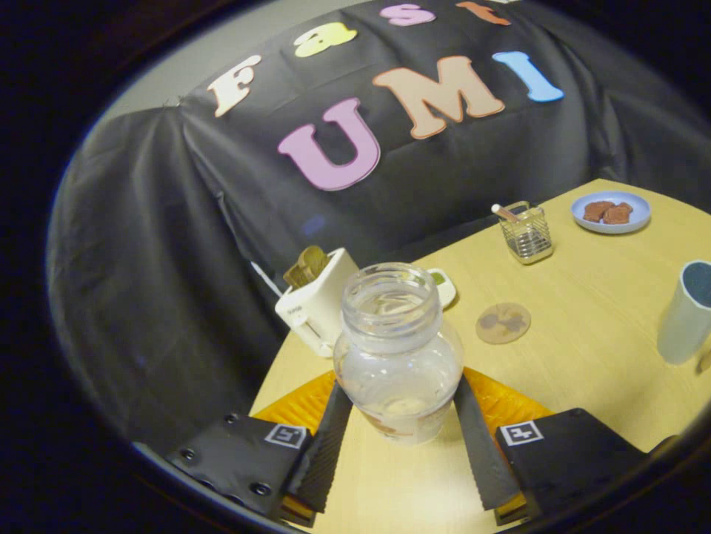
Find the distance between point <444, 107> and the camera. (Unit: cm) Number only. 51.3
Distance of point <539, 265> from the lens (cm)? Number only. 33.2
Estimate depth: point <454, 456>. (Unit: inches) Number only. 6.5
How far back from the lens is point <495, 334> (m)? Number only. 0.276
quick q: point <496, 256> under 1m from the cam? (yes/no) Yes
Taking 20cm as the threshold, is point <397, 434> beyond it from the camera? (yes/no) No
